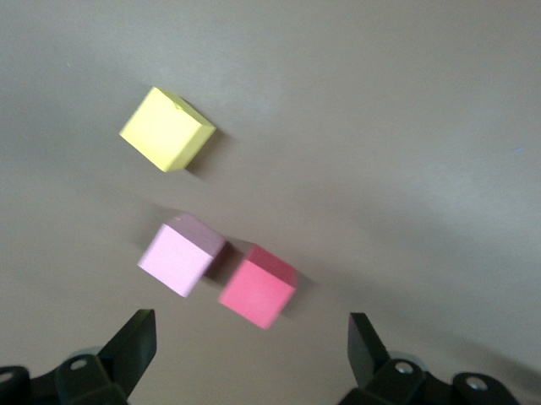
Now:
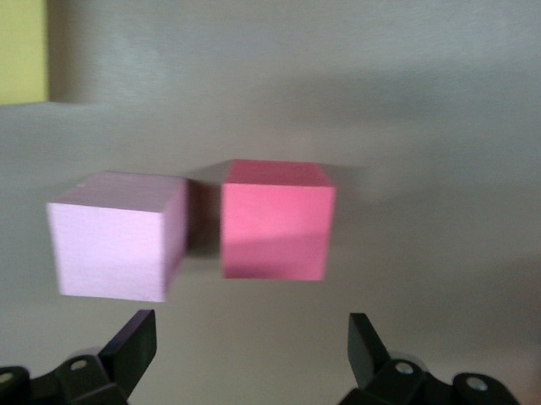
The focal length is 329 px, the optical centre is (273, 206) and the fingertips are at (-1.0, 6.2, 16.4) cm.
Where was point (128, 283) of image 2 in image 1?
[173, 278]
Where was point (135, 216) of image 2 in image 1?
[197, 251]
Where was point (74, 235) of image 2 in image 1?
[164, 243]
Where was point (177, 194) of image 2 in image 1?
[218, 247]
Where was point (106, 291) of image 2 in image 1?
[160, 276]
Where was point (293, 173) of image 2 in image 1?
[281, 269]
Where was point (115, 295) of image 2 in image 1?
[163, 281]
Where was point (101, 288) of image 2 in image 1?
[159, 274]
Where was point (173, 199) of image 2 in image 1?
[215, 249]
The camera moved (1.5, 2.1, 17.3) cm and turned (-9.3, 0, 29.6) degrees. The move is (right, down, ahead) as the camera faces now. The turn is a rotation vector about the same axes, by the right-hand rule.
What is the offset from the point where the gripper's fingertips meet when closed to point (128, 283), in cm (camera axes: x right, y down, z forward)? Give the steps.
In image 1: (173, 278)
Lens distortion: small
Without the rotation = (173, 278) rotated by (9.3, 0, -29.6) degrees = (210, 264)
Shift in x = 210 - 128 = 82 px
Pixels from centre = 210 - 273 = -63 px
Depth = (focal length × move right - pixels from centre × move ahead) / shift = (329 × 1.5 - (-63) × 17.3) / 82 = (493.5 - (-1089.9)) / 82 = 1583.4 / 82 = 19.3 cm
Right of the camera = (x - centre x) × depth / focal length = (128 - 273) × 19.3 / 329 = -8.5 cm
Down from the camera = (y - centre y) × depth / focal length = (283 - 206) × 19.3 / 329 = 4.5 cm
Offset = (right, down, depth) - fingertips = (-8.5, 4.5, 19.3) - (-1.0, 6.2, 16.4) = (-7.5, -1.7, 2.9) cm
Would closing now pinch that exact spot? no
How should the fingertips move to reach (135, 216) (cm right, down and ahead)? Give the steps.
In image 1: (197, 251)
Lens distortion: small
Without the rotation = (197, 251) rotated by (9.3, 0, -29.6) degrees = (217, 231)
Shift in x = 217 - 135 = 82 px
Pixels from centre = 217 - 273 = -56 px
Depth = (focal length × move right - pixels from centre × move ahead) / shift = (329 × 1.5 - (-56) × 17.3) / 82 = (493.5 - (-968.8)) / 82 = 1462.3 / 82 = 17.8 cm
Right of the camera = (x - centre x) × depth / focal length = (135 - 273) × 17.8 / 329 = -7.5 cm
Down from the camera = (y - centre y) × depth / focal length = (216 - 206) × 17.8 / 329 = 0.5 cm
Offset = (right, down, depth) - fingertips = (-7.5, 0.5, 17.8) - (-1.0, 6.2, 16.4) = (-6.5, -5.7, 1.4) cm
Would closing now pinch that exact spot? no
